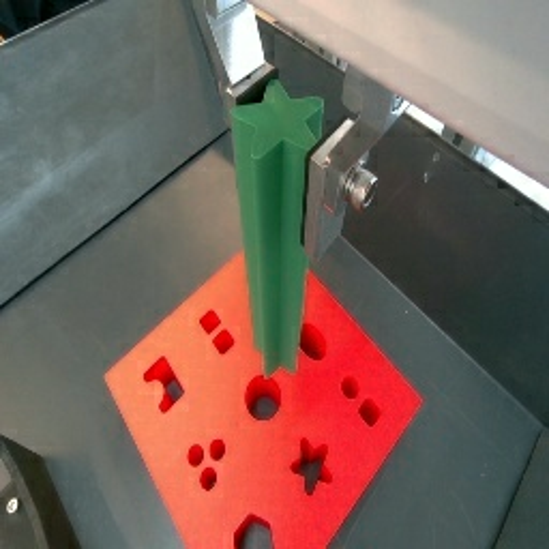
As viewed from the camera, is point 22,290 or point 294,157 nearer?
point 294,157

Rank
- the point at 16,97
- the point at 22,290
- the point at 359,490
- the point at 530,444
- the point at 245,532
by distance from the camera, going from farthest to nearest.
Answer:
the point at 22,290, the point at 16,97, the point at 530,444, the point at 245,532, the point at 359,490

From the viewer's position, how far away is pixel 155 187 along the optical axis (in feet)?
1.718

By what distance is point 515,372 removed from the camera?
367 mm

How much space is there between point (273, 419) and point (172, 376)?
125mm

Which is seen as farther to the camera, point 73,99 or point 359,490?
point 73,99

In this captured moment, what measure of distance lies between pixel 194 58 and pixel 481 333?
496 millimetres

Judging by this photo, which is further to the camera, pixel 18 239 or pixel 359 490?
pixel 18 239

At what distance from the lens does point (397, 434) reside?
1.040ft

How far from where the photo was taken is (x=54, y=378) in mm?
391

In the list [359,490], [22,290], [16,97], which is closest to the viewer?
[359,490]

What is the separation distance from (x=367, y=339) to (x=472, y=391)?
0.142 m

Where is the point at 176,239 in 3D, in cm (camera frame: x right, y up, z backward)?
(-13.1, 3.8, -48.1)

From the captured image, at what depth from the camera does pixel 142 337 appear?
16.29 inches

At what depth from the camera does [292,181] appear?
125 millimetres

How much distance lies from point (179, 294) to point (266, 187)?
13.37 inches

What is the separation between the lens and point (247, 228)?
151mm

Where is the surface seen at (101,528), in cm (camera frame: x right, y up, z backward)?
(-16.4, -18.8, -32.6)

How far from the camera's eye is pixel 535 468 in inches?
13.37

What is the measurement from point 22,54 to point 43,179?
11.3 cm

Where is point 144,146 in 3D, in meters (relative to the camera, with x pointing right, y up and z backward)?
(-0.189, 0.146, -0.508)

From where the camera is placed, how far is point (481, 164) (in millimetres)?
304

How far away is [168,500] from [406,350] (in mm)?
292
